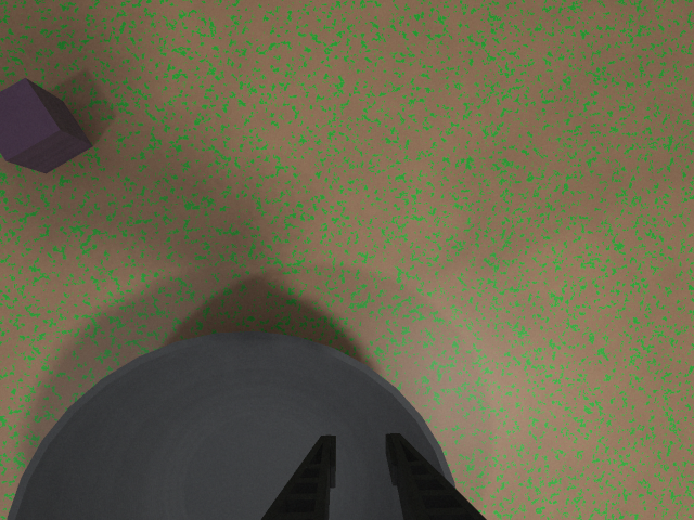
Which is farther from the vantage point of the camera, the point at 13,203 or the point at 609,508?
the point at 609,508

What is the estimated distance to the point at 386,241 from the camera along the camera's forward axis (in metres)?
0.23

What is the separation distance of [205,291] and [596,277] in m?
0.22

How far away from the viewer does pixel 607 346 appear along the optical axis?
9.24 inches

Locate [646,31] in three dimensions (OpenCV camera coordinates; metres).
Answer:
(0.176, -0.134, 0.236)

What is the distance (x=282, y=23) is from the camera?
0.22 metres

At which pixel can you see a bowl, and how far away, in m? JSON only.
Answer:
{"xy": [222, 434], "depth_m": 0.214}

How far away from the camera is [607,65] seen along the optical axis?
0.769ft

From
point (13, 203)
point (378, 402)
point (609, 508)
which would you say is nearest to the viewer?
point (378, 402)

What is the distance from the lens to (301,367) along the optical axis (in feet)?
0.64

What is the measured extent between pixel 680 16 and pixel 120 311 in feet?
1.18

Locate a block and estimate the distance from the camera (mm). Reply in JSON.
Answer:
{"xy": [31, 127], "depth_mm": 184}

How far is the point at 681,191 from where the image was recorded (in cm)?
23.8

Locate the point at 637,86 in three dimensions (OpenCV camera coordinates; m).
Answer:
(0.170, -0.102, 0.236)

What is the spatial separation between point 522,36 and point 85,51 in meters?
0.24

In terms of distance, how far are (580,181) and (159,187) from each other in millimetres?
235

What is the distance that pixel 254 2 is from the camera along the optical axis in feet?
0.72

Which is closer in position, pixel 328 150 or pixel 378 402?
pixel 378 402

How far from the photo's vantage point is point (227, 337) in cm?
16.5
